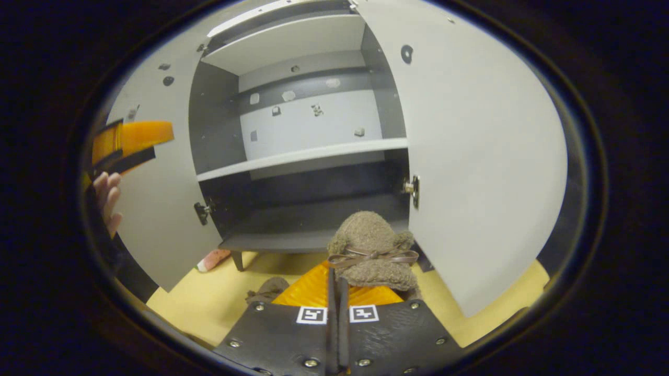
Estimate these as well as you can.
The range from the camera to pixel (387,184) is 54 cm.
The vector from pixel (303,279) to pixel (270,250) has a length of 24 cm.
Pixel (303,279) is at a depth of 10 cm.
